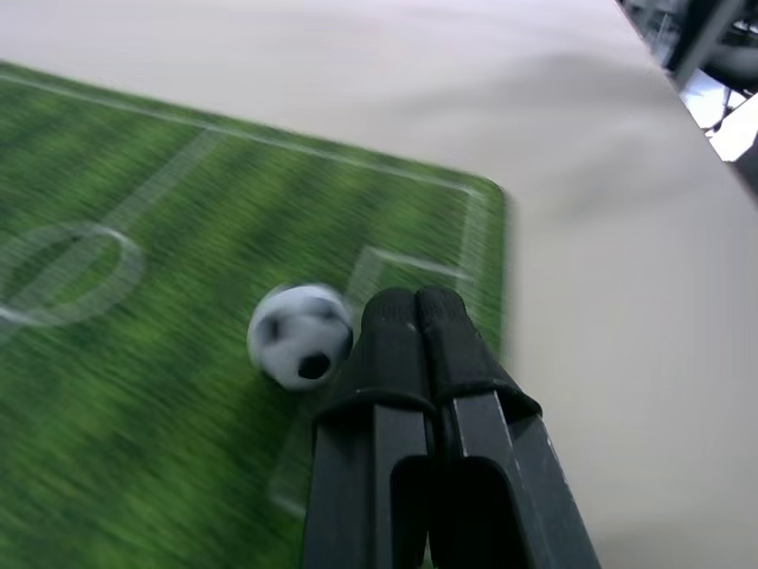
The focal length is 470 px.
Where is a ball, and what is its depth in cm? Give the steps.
Position in the image: (301, 328)
Edge pixels: (266, 374), (334, 291)
Span in the image = sqrt((334 - 266)**2 + (374 - 291)**2) = 107 px
True span ~ 2.4 cm
Depth = focal length * true span / span in the image = 470 * 2.4 / 107 = 10.5 cm
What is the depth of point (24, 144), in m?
0.153
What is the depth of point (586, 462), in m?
0.097
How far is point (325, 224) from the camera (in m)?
0.142
